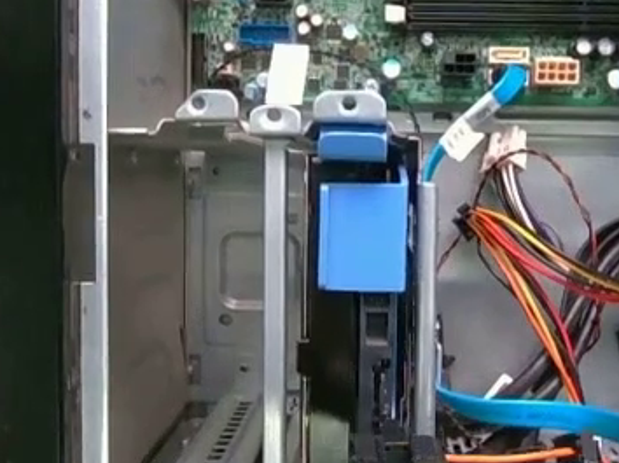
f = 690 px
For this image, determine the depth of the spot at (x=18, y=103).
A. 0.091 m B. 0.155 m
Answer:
B
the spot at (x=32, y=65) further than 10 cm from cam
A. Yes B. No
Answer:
A
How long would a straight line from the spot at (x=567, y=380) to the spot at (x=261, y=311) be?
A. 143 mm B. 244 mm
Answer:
A
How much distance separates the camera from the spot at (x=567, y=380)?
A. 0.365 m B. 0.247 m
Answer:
B
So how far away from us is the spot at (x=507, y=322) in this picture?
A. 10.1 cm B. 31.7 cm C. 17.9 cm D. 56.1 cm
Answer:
B
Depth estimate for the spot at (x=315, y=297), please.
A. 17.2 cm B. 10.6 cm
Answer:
A
